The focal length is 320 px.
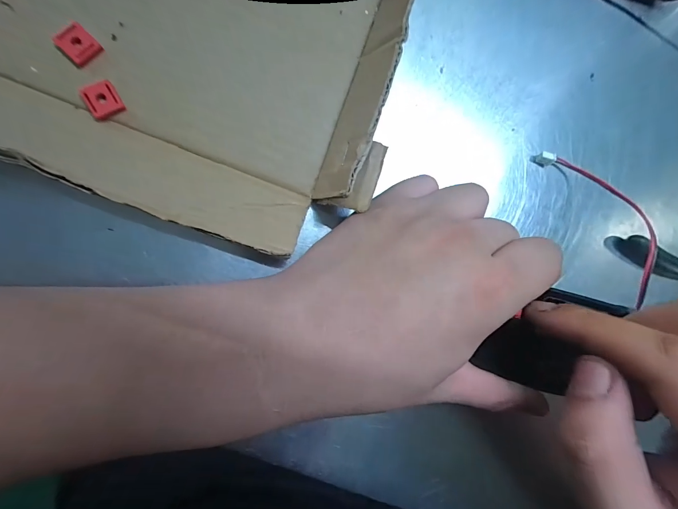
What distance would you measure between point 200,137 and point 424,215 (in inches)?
4.41

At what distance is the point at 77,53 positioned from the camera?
0.452 ft

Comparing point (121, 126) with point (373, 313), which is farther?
point (121, 126)

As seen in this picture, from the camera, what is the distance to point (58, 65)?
139mm

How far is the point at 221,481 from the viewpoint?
38.4 cm

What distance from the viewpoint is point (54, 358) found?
15.7 cm

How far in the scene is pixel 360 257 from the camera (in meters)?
0.124

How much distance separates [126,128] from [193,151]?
0.030 meters

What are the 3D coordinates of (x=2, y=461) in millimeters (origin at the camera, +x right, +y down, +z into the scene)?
(-177, 109, 168)

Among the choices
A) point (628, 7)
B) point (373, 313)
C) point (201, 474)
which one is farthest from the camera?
point (201, 474)

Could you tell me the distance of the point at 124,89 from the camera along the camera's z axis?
14.3 centimetres

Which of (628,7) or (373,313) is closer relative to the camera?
(373,313)

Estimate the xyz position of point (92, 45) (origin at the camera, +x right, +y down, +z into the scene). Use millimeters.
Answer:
(-108, -91, 139)

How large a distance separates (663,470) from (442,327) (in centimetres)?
8.9

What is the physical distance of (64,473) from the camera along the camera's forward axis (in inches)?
8.62

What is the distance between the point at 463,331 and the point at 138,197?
14.5 centimetres

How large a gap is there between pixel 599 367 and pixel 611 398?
0.010 metres

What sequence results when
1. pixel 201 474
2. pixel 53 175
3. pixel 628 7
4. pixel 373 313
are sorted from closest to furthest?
pixel 373 313, pixel 53 175, pixel 628 7, pixel 201 474

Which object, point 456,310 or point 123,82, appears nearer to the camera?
point 456,310

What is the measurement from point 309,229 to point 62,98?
0.122 meters

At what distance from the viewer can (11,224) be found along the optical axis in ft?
0.504

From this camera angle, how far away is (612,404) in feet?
0.358

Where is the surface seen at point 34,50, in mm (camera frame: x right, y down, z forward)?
(-131, -87, 136)
